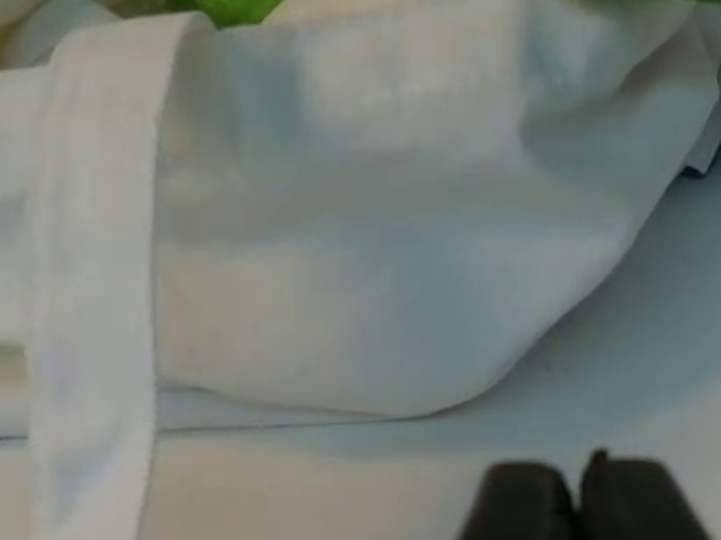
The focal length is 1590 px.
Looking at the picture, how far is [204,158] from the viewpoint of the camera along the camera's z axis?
0.324m

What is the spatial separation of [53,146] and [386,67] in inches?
2.70

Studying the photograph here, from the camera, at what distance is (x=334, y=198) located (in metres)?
0.337

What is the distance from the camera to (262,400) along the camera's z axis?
1.163 ft

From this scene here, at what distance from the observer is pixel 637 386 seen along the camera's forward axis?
1.195 feet

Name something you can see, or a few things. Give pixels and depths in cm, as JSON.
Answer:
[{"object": "bag", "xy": [351, 209], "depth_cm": 33.9}]

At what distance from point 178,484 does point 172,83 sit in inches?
3.75

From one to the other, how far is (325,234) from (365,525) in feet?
0.203

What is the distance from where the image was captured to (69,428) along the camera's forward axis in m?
0.288

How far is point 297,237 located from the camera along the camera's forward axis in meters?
0.341

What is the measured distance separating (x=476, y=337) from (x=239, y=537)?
0.066m

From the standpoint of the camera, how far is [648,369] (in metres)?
0.370

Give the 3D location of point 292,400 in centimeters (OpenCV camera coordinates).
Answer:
(-1.5, 2.8, 35.3)

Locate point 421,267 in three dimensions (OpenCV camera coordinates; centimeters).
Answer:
(1.3, -0.1, 34.6)

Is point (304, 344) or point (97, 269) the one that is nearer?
point (97, 269)

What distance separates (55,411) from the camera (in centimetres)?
28.9
